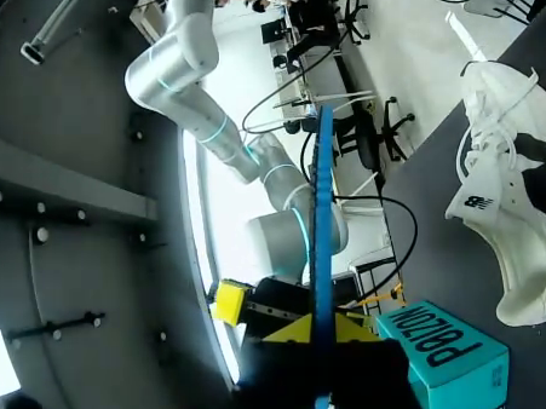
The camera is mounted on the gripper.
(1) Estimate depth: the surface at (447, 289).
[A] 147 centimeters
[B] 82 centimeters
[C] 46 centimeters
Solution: C
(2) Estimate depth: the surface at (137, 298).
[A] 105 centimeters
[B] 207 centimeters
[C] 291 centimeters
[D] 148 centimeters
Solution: C
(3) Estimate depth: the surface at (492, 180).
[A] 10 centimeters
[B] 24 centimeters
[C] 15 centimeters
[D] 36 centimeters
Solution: C
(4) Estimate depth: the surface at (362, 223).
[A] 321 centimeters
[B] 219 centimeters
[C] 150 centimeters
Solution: A
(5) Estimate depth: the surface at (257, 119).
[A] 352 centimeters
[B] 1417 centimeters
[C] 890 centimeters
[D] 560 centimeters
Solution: A
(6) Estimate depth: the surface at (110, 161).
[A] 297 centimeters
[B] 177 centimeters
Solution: A
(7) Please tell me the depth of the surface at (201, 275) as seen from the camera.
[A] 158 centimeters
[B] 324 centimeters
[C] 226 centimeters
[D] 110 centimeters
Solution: B
